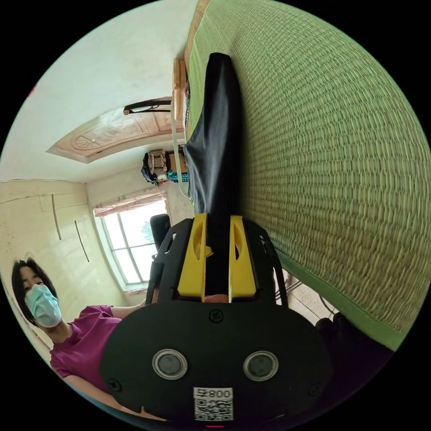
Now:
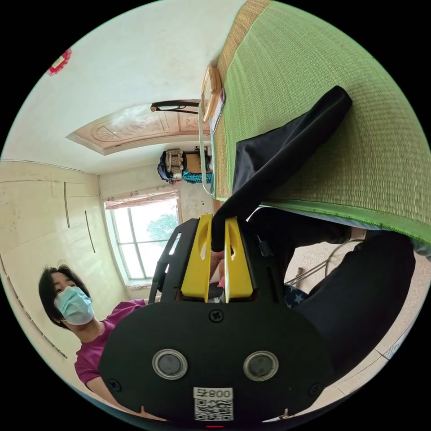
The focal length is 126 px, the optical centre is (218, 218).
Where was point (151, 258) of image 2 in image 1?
[145, 262]
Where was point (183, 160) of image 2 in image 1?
[166, 161]
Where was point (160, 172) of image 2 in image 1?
[144, 175]
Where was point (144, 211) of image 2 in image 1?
[133, 215]
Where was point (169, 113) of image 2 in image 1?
[145, 114]
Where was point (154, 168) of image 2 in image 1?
[139, 171]
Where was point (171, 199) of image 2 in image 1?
[159, 200]
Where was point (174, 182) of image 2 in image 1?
[161, 184]
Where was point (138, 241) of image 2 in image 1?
[131, 246]
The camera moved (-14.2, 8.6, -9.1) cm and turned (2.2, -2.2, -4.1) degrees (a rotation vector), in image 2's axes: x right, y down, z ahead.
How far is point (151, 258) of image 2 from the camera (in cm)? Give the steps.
Match in image 1: (145, 262)
Lens distortion: too large to triangulate
Estimated depth ≈ 409.8 cm
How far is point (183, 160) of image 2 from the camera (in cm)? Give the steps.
Match in image 1: (166, 161)
Lens distortion: too large to triangulate
Estimated depth ≈ 264.1 cm
